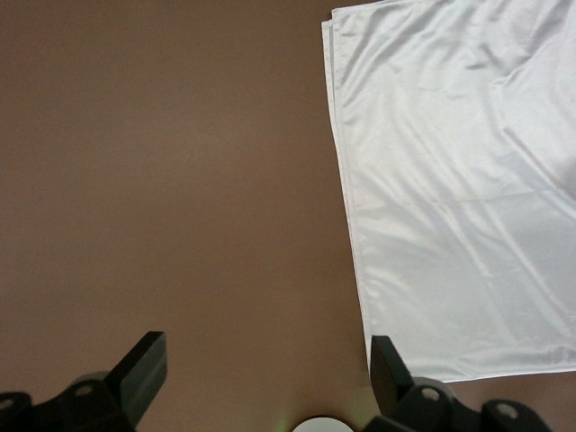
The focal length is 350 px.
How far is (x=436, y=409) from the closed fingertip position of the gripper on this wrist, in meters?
0.09

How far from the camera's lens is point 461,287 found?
643mm

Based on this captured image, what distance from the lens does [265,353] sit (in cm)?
67.2

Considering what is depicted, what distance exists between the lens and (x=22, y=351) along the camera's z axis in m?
0.68

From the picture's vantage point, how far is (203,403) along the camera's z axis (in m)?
0.69

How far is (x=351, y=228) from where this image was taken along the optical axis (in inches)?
24.83

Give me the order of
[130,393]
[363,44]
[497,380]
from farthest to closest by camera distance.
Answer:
1. [497,380]
2. [363,44]
3. [130,393]

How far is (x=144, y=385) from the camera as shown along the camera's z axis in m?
0.13

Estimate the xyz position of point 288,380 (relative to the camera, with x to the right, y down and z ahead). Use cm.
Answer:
(-0.5, 31.4, 68.0)

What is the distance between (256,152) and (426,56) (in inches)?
12.91

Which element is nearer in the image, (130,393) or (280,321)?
(130,393)

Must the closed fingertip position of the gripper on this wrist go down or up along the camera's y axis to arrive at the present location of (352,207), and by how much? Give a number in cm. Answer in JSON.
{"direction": "up", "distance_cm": 8.4}

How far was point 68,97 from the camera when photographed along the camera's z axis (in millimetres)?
606

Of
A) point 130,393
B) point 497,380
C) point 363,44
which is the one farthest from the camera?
point 497,380

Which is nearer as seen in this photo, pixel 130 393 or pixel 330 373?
pixel 130 393

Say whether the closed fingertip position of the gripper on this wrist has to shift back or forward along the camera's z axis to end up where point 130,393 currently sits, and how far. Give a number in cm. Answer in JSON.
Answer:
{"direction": "back", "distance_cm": 4.6}

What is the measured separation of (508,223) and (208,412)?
2.224 ft

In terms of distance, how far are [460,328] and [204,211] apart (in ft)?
1.72

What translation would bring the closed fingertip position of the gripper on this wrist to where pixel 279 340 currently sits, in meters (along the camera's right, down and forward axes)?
(-0.011, 0.169, 0.503)

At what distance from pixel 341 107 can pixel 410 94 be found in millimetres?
119

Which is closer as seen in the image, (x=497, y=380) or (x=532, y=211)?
(x=532, y=211)

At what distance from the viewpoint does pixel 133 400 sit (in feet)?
0.40

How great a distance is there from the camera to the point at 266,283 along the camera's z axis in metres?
0.65

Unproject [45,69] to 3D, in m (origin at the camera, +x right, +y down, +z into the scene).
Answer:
(-0.426, -0.260, 0.600)

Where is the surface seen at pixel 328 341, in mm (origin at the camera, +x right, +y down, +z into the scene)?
(71, 233, 666)

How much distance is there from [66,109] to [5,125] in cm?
11.4

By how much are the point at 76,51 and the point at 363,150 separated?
0.52 meters
